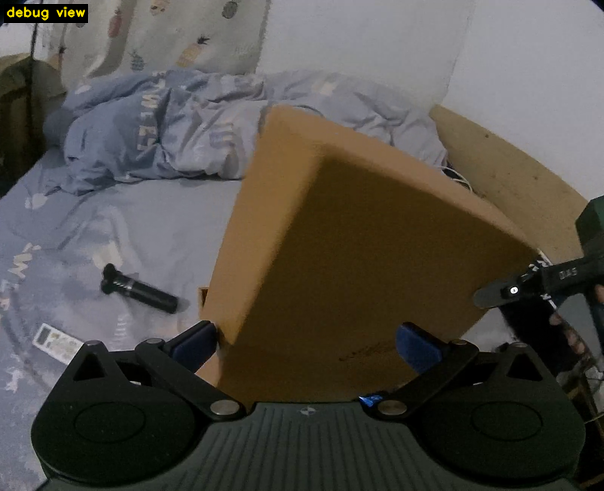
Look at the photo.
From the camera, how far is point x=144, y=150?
0.681 m
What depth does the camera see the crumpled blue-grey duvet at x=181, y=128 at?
0.733 m
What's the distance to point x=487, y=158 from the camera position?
1.044 m
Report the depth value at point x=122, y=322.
0.366 m
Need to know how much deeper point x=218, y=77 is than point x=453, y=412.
0.899 m
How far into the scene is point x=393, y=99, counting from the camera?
1.093 m
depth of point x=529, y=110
0.813 m
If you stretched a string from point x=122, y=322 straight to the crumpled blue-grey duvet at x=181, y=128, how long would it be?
0.625 m
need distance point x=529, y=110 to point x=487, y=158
0.331 m
